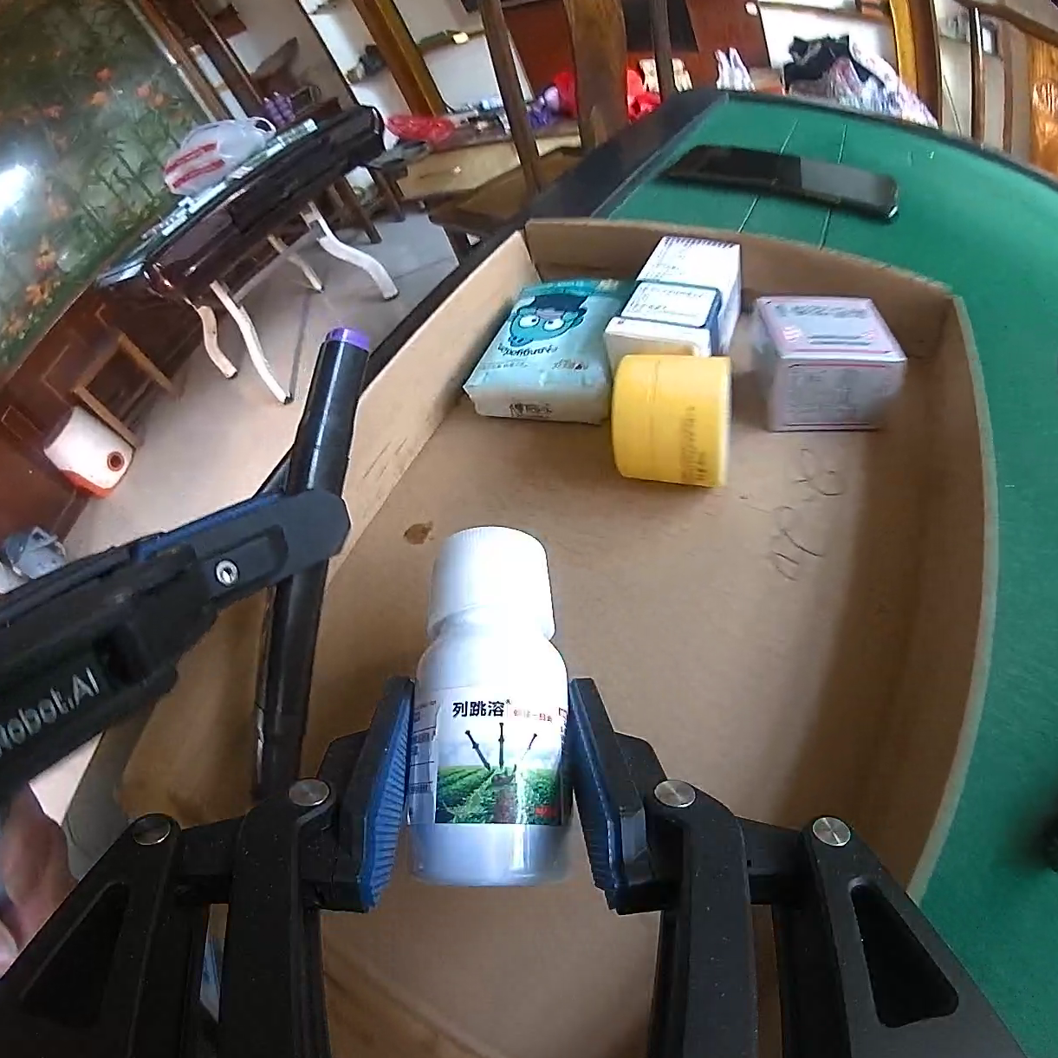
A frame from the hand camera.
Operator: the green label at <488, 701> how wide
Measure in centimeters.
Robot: ~2.8 cm.
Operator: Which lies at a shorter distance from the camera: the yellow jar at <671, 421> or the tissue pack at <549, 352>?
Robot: The yellow jar.
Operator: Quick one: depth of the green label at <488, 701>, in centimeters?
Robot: ~9.5 cm.
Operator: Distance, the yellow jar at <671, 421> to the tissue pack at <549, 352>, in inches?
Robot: ~2.6 in.
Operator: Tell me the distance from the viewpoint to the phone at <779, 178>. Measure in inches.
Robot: ~8.9 in.
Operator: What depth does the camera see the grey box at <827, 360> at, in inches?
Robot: ~4.8 in.
